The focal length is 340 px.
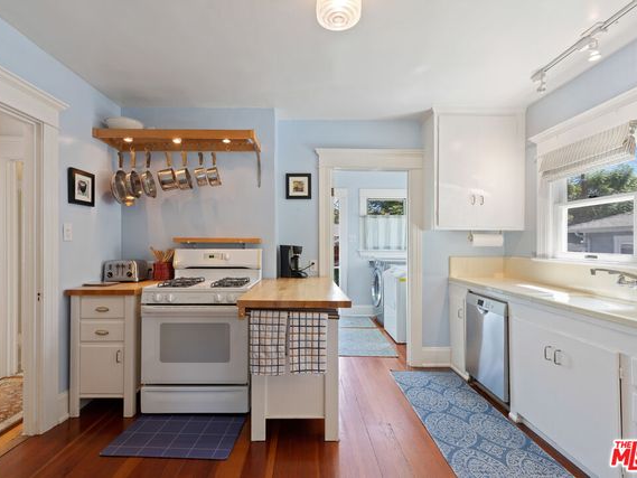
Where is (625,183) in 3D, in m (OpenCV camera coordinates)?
(1.94, -0.35, 2.24)

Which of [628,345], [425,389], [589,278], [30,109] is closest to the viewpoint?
[628,345]

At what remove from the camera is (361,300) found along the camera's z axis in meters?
5.39

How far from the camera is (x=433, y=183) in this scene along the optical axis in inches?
121

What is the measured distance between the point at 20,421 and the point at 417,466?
2.51 metres

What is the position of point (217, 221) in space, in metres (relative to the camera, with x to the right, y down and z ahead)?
(-0.89, -0.16, 2.98)

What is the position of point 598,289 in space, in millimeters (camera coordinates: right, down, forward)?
(1812, 328, 2285)

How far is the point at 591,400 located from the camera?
67.6 inches

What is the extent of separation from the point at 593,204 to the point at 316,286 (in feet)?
6.72

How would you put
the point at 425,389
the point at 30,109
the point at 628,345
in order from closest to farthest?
the point at 628,345 → the point at 30,109 → the point at 425,389

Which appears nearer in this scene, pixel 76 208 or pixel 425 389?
pixel 76 208

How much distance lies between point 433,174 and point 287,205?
137 cm

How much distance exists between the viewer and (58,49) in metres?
2.06

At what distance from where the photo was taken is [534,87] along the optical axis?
2678mm

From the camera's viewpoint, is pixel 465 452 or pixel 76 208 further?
pixel 76 208

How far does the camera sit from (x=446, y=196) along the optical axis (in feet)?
10.1

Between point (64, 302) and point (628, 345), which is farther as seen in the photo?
point (64, 302)

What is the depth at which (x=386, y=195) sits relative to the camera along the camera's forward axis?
5461 mm

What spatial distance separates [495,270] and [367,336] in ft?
5.59

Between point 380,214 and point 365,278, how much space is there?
104 centimetres

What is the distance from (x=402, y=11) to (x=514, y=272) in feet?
8.06

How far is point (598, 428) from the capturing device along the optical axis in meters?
1.68

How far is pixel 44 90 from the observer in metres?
2.08
